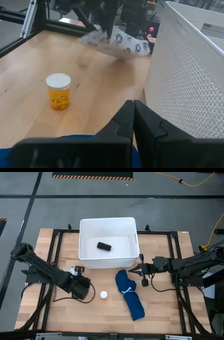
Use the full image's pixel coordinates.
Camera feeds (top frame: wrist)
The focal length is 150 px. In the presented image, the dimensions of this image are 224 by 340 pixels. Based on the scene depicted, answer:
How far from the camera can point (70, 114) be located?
12.50 inches

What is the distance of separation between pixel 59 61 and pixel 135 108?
0.42 metres

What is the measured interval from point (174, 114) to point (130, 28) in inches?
16.64

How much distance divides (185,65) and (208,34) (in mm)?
229

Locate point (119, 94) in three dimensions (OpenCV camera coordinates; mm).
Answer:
(19, 27, 391)

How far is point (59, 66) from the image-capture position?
442 millimetres

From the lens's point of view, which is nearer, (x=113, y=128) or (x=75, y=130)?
(x=113, y=128)

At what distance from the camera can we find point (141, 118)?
0.266 feet

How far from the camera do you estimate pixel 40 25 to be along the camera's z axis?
1.974ft

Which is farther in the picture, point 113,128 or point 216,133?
point 216,133

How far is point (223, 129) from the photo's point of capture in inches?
4.59

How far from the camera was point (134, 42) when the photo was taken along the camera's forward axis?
0.42m

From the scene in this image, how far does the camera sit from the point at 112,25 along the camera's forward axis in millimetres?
337

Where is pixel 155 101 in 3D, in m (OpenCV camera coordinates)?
(0.090, 0.037, 0.309)

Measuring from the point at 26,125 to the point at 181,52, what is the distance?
29.1cm

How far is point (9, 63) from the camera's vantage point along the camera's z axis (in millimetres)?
415

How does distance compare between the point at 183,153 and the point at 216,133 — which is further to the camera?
the point at 216,133
